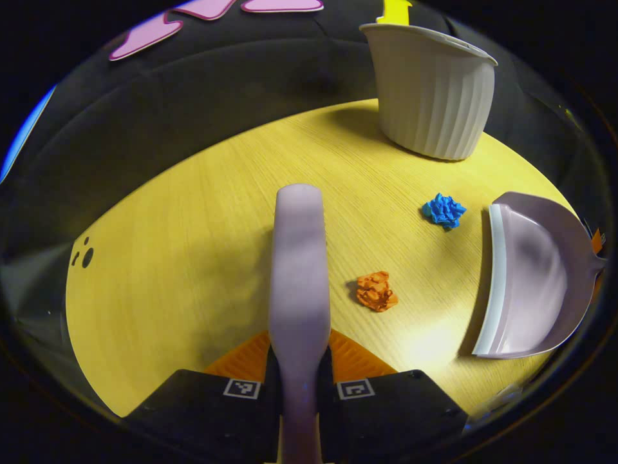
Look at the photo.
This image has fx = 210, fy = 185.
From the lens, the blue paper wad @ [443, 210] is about 190 millimeters away.
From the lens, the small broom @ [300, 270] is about 124 millimeters away.
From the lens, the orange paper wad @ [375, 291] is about 155 millimeters away.
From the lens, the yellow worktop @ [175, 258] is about 204 millimeters away.
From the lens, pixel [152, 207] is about 260 millimeters away.
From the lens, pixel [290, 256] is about 128 millimeters away.
